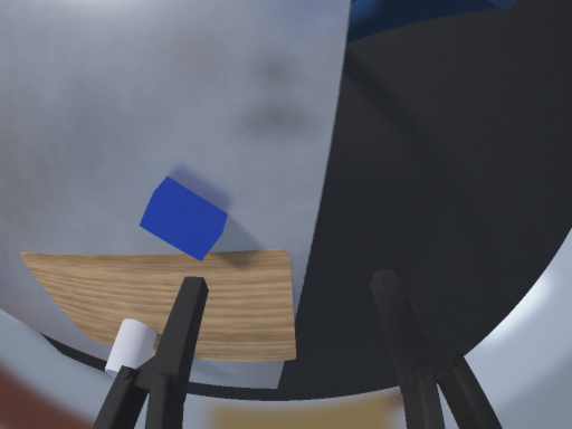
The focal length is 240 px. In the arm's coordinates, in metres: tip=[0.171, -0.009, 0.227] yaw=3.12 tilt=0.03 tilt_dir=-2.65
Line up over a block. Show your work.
Block: pixel (183, 219)
Where the gripper would land: (281, 169)
Gap right in the image ≈ -0.088 m
Gap up in the image ≈ -0.026 m
Image right, in the arm's axes = (cos(yaw), sin(yaw)) = (cos(3.12), sin(3.12)) = (-1.000, 0.022)
Image up, in the arm's axes = (-sin(yaw), cos(yaw)) = (-0.022, -1.000)
Move = gap right × image right + gap up × image up = -0.088 × (-1.000, 0.022) + (-0.026) × (-0.022, -1.000) = (0.089, 0.024) m
Target = tip + move = (0.171, -0.009) + (0.089, 0.024) = (0.260, 0.015) m
Distance to move = √(0.089² + 0.024²) = 0.092 m
Already lined up (within 0.02 m)? 0.092 ≥ 0.02, so no
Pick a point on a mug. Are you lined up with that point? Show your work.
Mug: pixel (131, 346)
Where the gripper would land: (281, 169)
Gap right in the image ≈ -0.274 m
Gap up in the image ≈ -0.267 m
Image right, in the arm's axes = (cos(yaw), sin(yaw)) = (cos(3.12), sin(3.12)) = (-1.000, 0.022)
Image up, in the arm's axes = (-sin(yaw), cos(yaw)) = (-0.022, -1.000)
Move = gap right × image right + gap up × image up = -0.274 × (-1.000, 0.022) + (-0.267) × (-0.022, -1.000) = (0.280, 0.261) m
Target = tip + move = (0.171, -0.009) + (0.280, 0.261) = (0.451, 0.252) m
Distance to move = √(0.280² + 0.261²) = 0.383 m
Lined up (within 0.02 m)? 0.383 ≥ 0.02, so no
